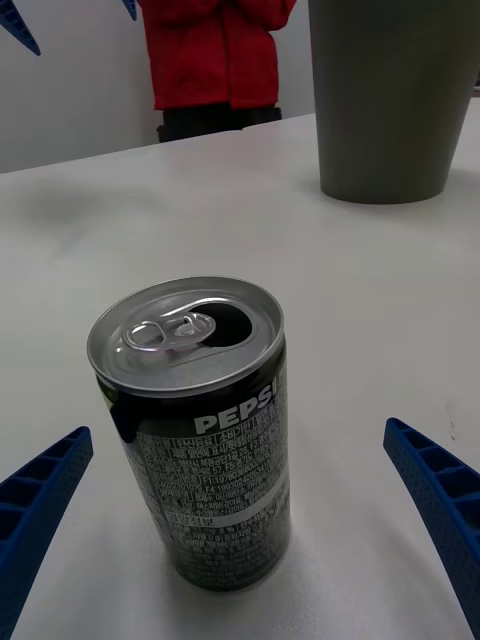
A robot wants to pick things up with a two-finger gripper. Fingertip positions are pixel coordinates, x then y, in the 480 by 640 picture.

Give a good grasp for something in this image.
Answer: [[78, 425], [315, 380]]

